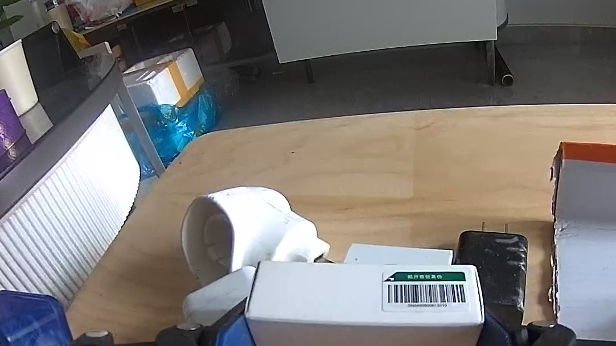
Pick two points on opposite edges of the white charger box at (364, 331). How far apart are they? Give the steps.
True span ≈ 6.5 cm
Opposite edges: (249, 329), (479, 333)
Span in the image = √((479 - 249)² + (333 - 329)²) = 230 px
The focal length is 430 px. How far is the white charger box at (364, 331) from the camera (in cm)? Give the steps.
Depth = focal length × true span / span in the image = 430 × 6.5 / 230 = 12.2 cm
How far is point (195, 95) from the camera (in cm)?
117.5
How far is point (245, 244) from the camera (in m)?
0.190
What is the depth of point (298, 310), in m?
0.114
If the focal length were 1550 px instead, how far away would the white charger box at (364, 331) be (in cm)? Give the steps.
Depth = focal length × true span / span in the image = 1550 × 6.5 / 230 = 43.8 cm
